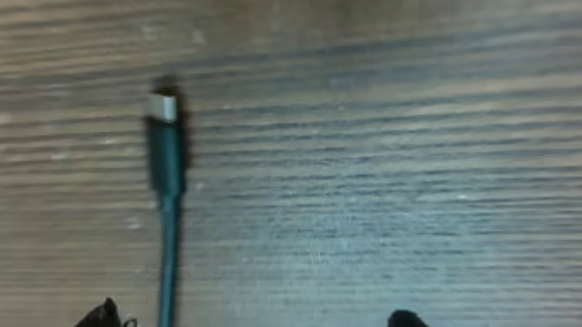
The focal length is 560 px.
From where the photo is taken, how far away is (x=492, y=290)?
0.166 metres

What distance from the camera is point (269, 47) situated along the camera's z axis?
0.458ft

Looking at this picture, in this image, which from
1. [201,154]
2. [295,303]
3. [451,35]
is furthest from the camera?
[295,303]

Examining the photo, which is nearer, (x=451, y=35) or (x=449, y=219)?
(x=451, y=35)

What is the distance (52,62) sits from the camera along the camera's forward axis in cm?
14.7

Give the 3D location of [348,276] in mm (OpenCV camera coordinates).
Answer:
(17, 33, 169)

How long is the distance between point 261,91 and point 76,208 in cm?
7.0

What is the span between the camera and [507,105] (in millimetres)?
141

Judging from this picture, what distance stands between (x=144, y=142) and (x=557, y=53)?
0.358ft

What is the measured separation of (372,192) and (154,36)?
7.2 centimetres

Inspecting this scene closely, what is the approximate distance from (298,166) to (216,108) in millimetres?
28

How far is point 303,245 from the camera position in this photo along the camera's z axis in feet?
0.543

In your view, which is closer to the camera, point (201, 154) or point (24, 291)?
point (201, 154)

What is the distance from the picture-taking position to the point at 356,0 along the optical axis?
0.132m

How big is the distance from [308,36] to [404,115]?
3.2cm

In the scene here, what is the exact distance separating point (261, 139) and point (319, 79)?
0.023m

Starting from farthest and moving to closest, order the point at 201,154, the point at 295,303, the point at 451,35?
1. the point at 295,303
2. the point at 201,154
3. the point at 451,35

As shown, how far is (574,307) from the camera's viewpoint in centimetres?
16.6

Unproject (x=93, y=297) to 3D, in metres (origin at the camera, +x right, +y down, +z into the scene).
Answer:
(-0.066, 0.044, 0.183)

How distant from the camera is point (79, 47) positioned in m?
0.144

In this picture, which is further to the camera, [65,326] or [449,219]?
[65,326]

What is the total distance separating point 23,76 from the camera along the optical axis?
0.150 metres

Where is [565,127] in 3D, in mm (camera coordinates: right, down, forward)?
(69, -9, 142)
